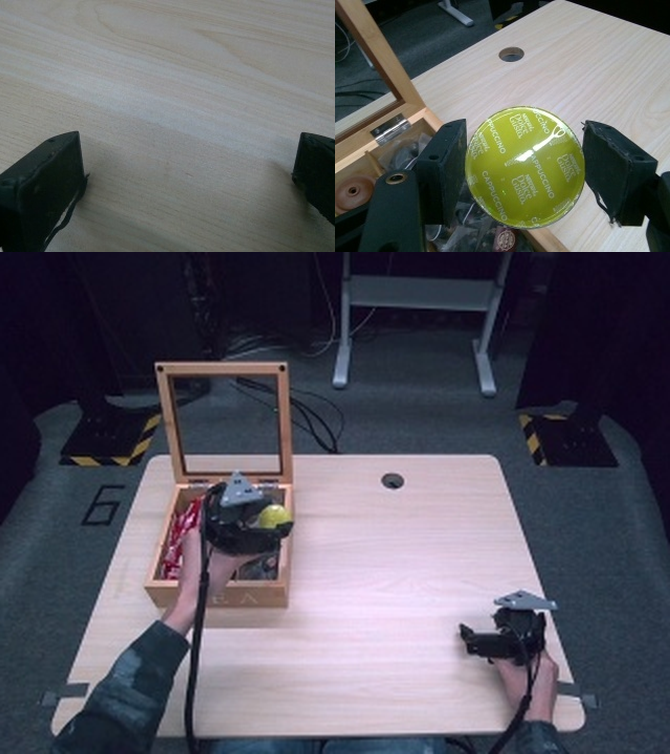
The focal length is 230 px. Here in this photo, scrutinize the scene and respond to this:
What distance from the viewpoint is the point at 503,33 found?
19.57 inches

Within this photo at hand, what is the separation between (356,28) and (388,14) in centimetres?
223.5

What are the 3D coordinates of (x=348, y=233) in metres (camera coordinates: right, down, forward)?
(-0.042, 0.029, 0.062)

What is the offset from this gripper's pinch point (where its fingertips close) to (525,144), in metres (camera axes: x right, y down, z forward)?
(-0.002, 0.000, -0.018)

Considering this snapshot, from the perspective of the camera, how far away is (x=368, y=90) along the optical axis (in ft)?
4.775

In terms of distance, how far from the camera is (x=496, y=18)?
1739mm

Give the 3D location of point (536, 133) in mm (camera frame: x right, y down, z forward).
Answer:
(15, 3, 97)

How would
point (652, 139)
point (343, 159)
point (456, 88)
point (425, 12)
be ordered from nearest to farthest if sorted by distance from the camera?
point (343, 159)
point (652, 139)
point (456, 88)
point (425, 12)

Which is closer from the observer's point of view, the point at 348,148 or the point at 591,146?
the point at 591,146

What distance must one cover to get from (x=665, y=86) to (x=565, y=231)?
28.9cm

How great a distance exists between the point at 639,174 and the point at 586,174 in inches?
1.17

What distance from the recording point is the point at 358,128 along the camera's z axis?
0.242 meters

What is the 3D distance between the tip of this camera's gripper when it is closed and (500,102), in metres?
0.259

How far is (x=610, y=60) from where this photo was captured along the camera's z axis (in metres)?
0.409

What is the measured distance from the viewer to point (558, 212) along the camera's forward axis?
0.087 metres

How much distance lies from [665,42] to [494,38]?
1.109ft

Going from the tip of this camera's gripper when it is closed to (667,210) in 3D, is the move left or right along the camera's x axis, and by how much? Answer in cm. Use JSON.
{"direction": "right", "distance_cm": 3.2}

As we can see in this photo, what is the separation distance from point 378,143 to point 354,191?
0.204ft

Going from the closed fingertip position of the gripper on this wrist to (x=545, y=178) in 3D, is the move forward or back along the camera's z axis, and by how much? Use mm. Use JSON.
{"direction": "back", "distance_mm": 22}

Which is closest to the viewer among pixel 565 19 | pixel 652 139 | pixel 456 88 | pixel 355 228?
pixel 355 228

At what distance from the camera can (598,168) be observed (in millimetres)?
88

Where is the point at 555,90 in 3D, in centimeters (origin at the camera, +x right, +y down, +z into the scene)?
(8.7, -5.8, 37.4)

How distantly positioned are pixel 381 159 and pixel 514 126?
0.639 feet

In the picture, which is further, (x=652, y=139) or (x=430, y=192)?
(x=652, y=139)

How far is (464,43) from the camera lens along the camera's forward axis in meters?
1.662

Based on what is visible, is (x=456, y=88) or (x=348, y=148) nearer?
(x=348, y=148)

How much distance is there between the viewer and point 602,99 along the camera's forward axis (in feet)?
1.159
